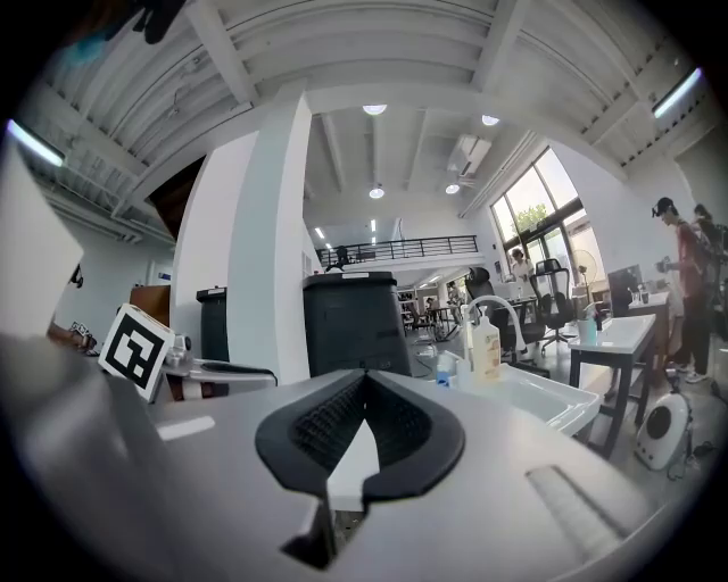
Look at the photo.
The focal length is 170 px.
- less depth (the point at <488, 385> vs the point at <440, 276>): point at <488, 385>
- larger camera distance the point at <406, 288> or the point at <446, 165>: point at <406, 288>
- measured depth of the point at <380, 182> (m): 5.93
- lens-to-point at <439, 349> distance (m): 3.08
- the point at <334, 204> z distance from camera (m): 6.18
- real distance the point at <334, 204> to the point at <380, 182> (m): 1.93
